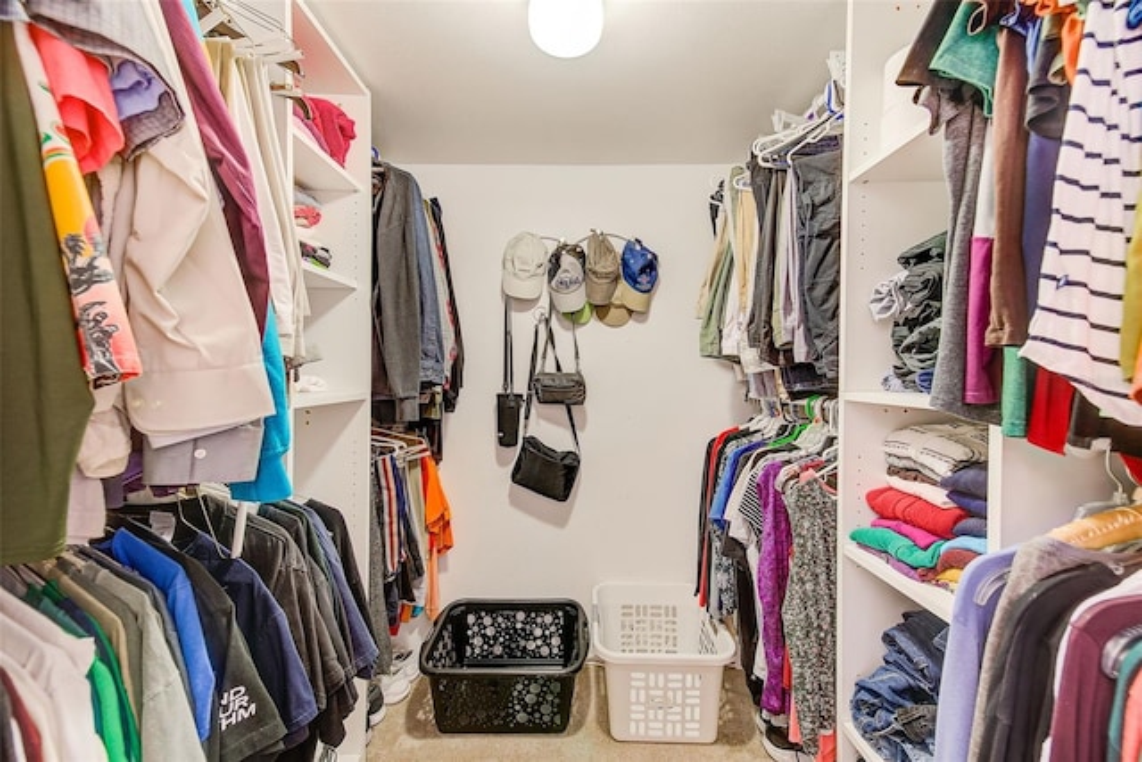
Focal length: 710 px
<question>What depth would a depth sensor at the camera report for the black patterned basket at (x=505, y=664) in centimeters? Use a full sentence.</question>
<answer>The distance from the camera to the black patterned basket at (x=505, y=664) comes out to 284cm.</answer>
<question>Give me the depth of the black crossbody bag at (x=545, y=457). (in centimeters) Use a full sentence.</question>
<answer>The camera sees the black crossbody bag at (x=545, y=457) at a depth of 290cm.</answer>
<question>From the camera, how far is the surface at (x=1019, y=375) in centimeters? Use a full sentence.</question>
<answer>The distance between the lens and the surface at (x=1019, y=375) is 101cm.</answer>
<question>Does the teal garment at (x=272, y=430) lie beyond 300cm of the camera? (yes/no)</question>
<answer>No</answer>
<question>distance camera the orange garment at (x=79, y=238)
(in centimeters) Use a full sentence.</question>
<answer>The range from the camera to the orange garment at (x=79, y=238) is 83cm.</answer>
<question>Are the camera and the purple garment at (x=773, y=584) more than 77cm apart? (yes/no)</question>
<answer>Yes</answer>
